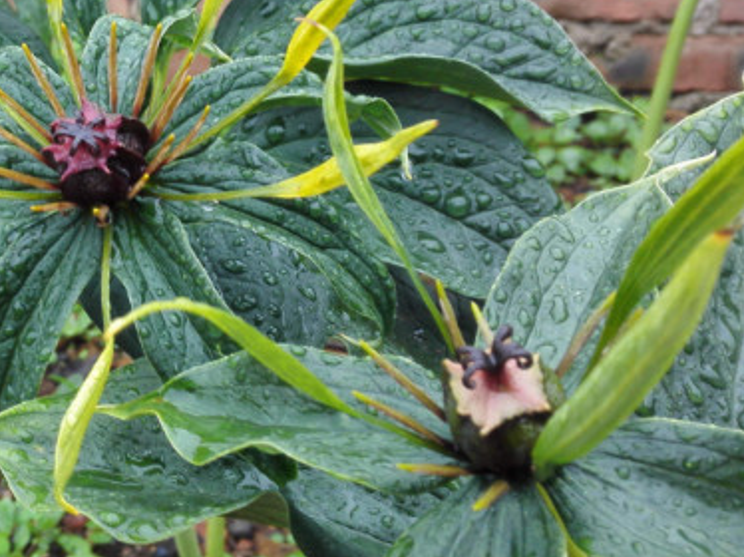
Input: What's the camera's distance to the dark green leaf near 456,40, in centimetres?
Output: 51.7 centimetres
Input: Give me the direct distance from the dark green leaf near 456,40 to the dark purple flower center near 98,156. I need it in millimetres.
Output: 136 millimetres
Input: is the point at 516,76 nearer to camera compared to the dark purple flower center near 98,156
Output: no
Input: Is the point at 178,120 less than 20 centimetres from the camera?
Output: no
